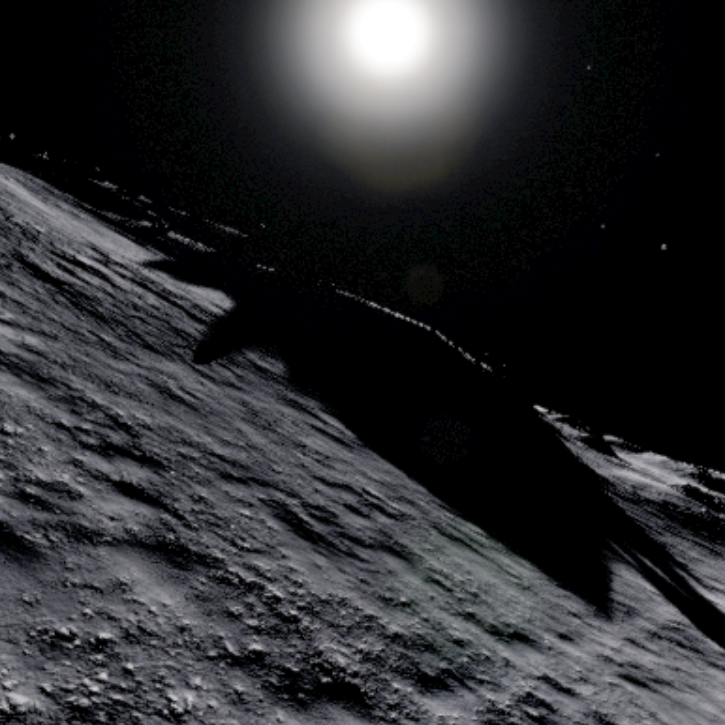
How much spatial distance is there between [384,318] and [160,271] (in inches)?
537

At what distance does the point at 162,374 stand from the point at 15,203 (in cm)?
1487

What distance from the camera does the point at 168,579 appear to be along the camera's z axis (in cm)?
602

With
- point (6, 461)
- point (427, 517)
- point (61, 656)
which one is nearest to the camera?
point (61, 656)

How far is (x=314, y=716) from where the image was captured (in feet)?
16.9

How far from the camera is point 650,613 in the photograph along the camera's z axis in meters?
13.5

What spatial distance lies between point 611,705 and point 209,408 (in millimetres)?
8223

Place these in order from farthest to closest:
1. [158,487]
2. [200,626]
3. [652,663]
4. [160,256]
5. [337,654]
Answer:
[160,256]
[652,663]
[158,487]
[337,654]
[200,626]

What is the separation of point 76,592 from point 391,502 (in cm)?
730

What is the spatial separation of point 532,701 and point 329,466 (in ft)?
19.8

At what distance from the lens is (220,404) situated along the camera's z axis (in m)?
12.3

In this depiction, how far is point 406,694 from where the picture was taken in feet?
19.8

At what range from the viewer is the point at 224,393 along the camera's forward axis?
1327cm

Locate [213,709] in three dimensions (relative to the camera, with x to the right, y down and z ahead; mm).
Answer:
(-1079, 2605, 4735)

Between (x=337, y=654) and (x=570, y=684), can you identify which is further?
(x=570, y=684)

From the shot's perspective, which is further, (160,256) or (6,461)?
(160,256)

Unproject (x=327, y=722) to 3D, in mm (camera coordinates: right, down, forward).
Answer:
(-250, 3011, 5154)

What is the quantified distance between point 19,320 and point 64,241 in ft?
35.8

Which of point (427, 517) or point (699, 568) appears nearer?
point (427, 517)

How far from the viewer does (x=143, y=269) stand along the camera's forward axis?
77.9 feet

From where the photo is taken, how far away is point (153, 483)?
307 inches

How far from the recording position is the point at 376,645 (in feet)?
21.8

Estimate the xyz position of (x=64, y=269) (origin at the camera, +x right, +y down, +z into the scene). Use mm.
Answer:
(-7630, -2433, 16784)
